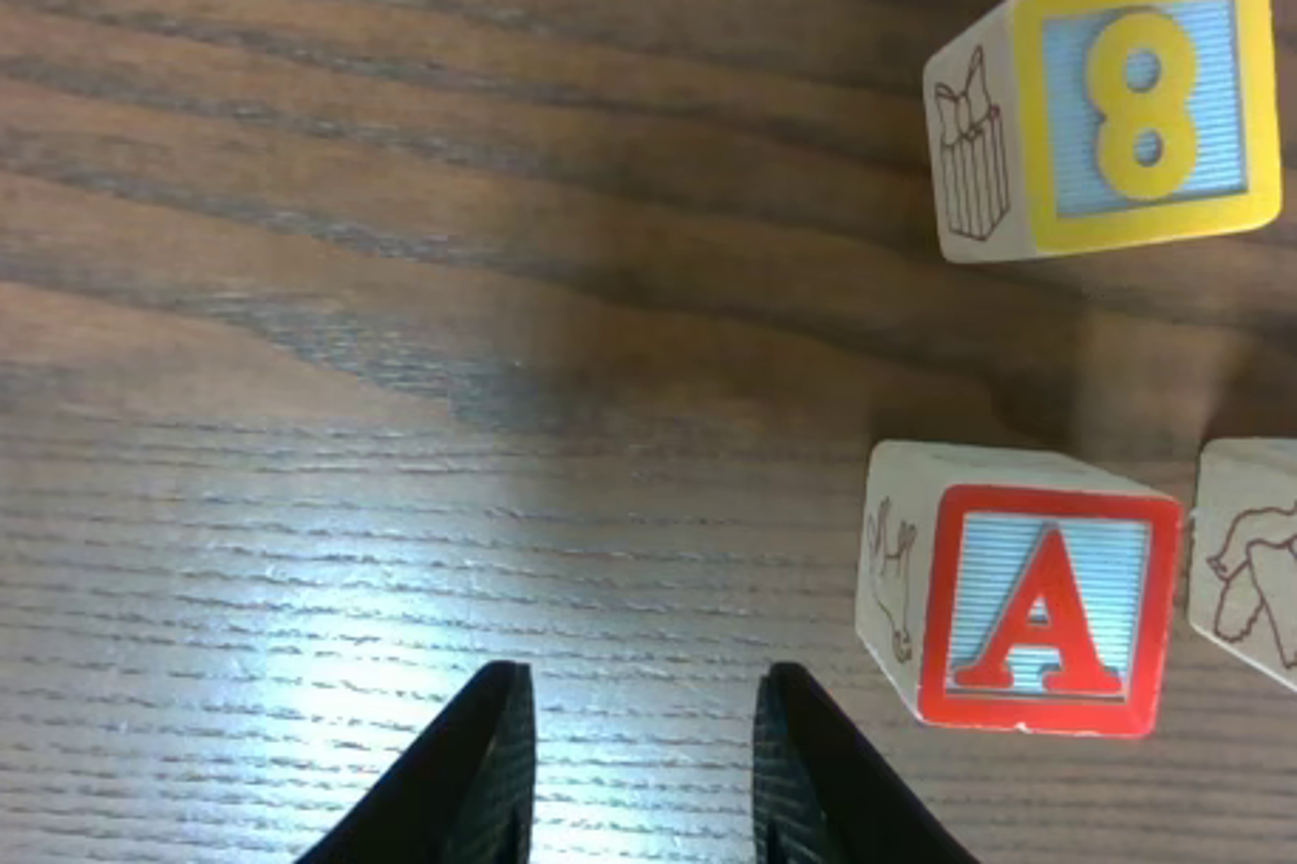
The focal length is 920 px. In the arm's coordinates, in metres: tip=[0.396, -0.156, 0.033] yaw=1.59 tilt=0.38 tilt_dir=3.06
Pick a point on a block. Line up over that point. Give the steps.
Block: at (1103, 86)
Spot straight below the gripper: (617, 588)
Error right in the image ≈ 0.052 m
Error up in the image ≈ 0.067 m
Image right, in the arm's axes = (cos(yaw), sin(yaw)) = (cos(1.59), sin(1.59)) = (-0.019, 1.000)
Image up, in the arm's axes = (-sin(yaw), cos(yaw)) = (-1.000, -0.019)
Move = error right × image right + error up × image up = 0.052 × (-0.019, 1.000) + 0.067 × (-1.000, -0.019) = (-0.068, 0.051) m
New position = tip + move = (0.396, -0.156) + (-0.068, 0.051) = (0.328, -0.105) m
Length of the move = √((-0.068)² + 0.051²) = 0.085 m
Lined up to begin with (within 0.02 m)? 0.085 ≥ 0.02, so no
